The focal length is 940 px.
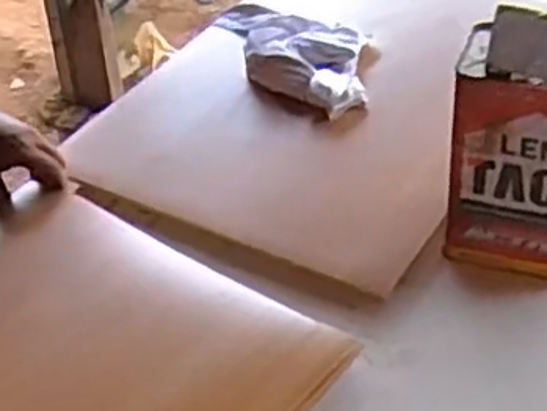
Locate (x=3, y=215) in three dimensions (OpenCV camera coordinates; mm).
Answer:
(-335, 13, 1172)

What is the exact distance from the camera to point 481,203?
1.001 meters

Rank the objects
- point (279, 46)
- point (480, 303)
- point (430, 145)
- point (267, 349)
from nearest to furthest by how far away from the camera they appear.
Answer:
1. point (267, 349)
2. point (480, 303)
3. point (430, 145)
4. point (279, 46)

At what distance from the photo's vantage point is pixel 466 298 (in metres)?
1.010

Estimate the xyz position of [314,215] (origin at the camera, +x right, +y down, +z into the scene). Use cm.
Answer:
(5.0, 1.2, 114.8)

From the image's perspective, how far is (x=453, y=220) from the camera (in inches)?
40.88

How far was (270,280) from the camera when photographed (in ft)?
3.427

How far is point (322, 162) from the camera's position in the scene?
124.4cm

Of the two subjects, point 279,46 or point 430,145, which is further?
point 279,46

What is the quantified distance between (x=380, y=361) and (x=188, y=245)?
0.933ft

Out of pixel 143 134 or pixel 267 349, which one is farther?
pixel 143 134

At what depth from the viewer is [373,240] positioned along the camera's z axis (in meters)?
1.076

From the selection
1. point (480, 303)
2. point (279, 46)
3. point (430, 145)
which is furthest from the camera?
point (279, 46)

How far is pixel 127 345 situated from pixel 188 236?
0.233 metres

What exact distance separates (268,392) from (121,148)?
56.7 cm

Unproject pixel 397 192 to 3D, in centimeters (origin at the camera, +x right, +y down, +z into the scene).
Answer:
(14.9, -1.6, 112.9)

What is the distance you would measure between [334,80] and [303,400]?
53.7 centimetres

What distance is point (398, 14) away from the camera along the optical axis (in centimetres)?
156.9

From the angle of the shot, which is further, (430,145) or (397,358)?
(430,145)

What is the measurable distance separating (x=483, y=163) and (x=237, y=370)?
1.088 feet

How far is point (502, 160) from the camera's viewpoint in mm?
957

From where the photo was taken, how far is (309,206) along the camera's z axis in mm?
1170

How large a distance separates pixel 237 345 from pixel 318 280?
0.560 feet
